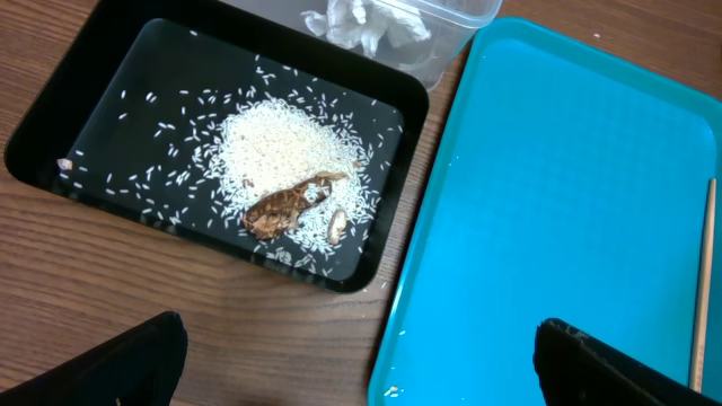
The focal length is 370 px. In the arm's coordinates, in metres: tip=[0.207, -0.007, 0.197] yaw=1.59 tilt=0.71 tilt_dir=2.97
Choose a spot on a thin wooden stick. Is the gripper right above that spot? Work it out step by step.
Thin wooden stick: pixel (697, 343)
Going straight down, the gripper lands at: (318, 305)
Gap right in the image ≈ 0.340 m
Gap up in the image ≈ -0.032 m
Image right, in the arm's axes = (cos(yaw), sin(yaw)) = (cos(1.59), sin(1.59)) = (-0.019, 1.000)
Image up, in the arm's axes = (-sin(yaw), cos(yaw)) = (-1.000, -0.019)
Move = gap right · image right + gap up · image up = 0.340 · (-0.019, 1.000) + (-0.032) · (-1.000, -0.019) = (0.026, 0.341) m
Goal = tip + move = (0.207, -0.007) + (0.026, 0.341) = (0.233, 0.334) m
Length of the move = √(0.026² + 0.341²) = 0.342 m
Lined up (within 0.02 m)? 0.342 ≥ 0.02, so no
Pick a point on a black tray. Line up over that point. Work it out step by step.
Black tray: pixel (164, 46)
Going straight down, the gripper lands at: (318, 305)
Gap right in the image ≈ -0.142 m
Gap up in the image ≈ 0.216 m
Image right, in the arm's axes = (cos(yaw), sin(yaw)) = (cos(1.59), sin(1.59)) = (-0.019, 1.000)
Image up, in the arm's axes = (-sin(yaw), cos(yaw)) = (-1.000, -0.019)
Move = gap right · image right + gap up · image up = -0.142 · (-0.019, 1.000) + 0.216 · (-1.000, -0.019) = (-0.213, -0.146) m
Goal = tip + move = (0.207, -0.007) + (-0.213, -0.146) = (-0.006, -0.153) m
Length of the move = √((-0.213)² + (-0.146)²) = 0.258 m
Already lined up (within 0.02 m)? 0.258 ≥ 0.02, so no
